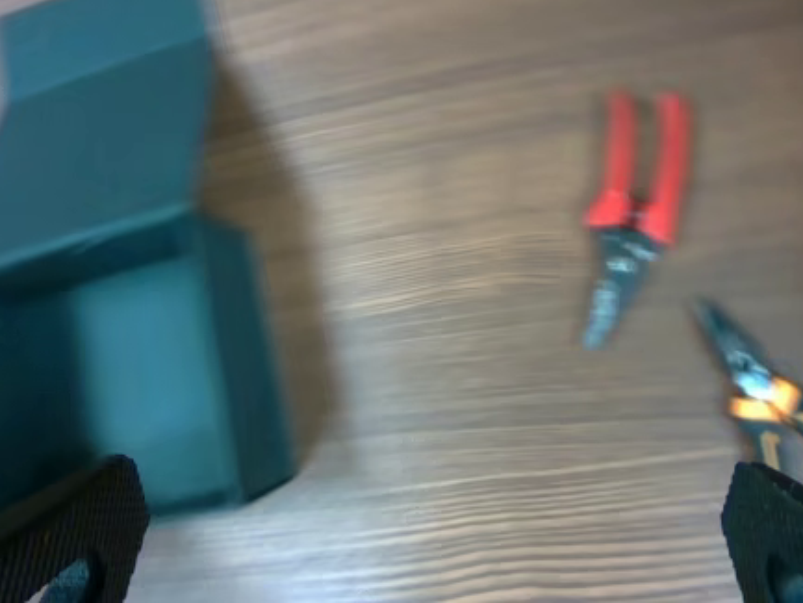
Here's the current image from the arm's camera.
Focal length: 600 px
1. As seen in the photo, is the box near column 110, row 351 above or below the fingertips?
above
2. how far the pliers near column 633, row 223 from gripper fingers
32.2 cm
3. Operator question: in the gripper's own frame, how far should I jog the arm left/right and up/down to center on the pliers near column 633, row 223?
right by 12.4 cm; down by 6.3 cm
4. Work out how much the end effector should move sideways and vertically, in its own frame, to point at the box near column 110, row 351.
left by 24.8 cm; down by 17.4 cm
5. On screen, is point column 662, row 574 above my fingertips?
no
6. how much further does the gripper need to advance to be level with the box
31.1 cm
